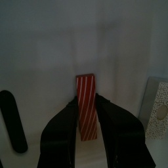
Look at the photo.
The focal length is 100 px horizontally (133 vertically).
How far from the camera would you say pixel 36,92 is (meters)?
0.12 meters

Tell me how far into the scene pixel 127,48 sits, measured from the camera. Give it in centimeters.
12 centimeters

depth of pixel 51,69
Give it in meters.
0.11 meters

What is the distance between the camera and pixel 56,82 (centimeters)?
12 centimeters

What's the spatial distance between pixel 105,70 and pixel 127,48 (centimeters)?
3 centimeters

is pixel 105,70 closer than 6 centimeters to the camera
No

